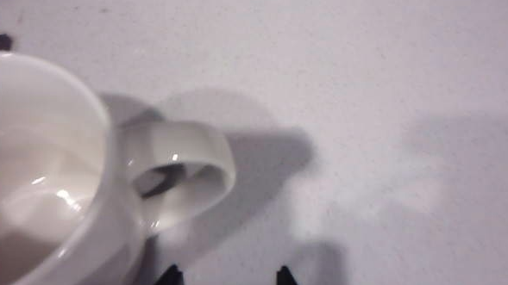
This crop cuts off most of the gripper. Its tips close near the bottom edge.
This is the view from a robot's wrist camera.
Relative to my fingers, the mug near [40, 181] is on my left.
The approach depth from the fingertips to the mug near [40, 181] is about eighty-six millimetres.
